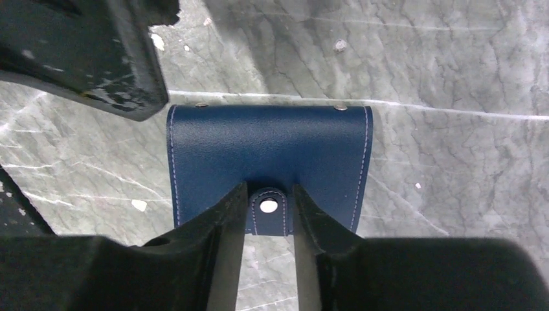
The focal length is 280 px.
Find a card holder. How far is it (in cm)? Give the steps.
Pixel: (268, 153)
Endpoints: (170, 170), (367, 171)
Size in pixels = √((367 - 170)² + (171 - 170)²) = 197 px
Actual size ≈ 10.4 cm
Depth = focal length · actual size / size in pixels = 280 · 10.4 / 197 = 14.8 cm
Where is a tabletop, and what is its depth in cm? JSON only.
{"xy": [453, 65], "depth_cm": 14.5}
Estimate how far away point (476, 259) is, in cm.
3.1
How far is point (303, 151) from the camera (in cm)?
14.4
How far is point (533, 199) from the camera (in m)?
0.176
